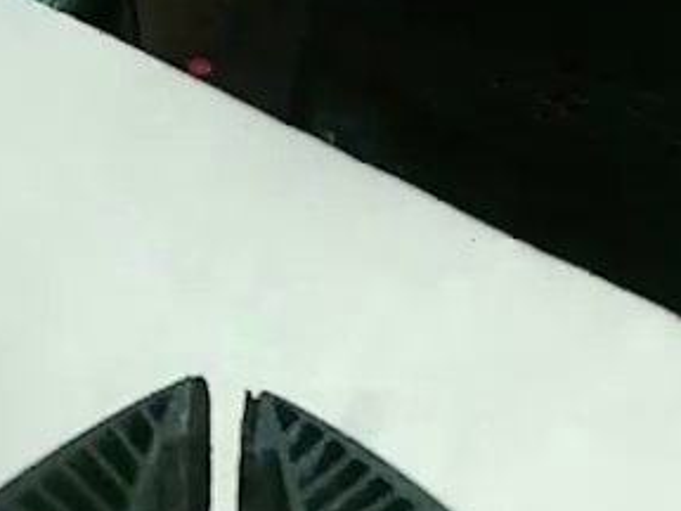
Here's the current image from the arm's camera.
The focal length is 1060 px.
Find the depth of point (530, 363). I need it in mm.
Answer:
418 millimeters.
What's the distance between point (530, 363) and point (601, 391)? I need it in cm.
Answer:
2.8 centimeters.
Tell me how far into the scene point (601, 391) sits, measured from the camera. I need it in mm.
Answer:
416 millimeters.
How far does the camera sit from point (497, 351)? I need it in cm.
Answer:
41.9 centimeters.
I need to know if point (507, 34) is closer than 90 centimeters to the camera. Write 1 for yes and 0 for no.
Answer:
1
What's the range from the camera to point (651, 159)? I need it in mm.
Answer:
667 millimeters.
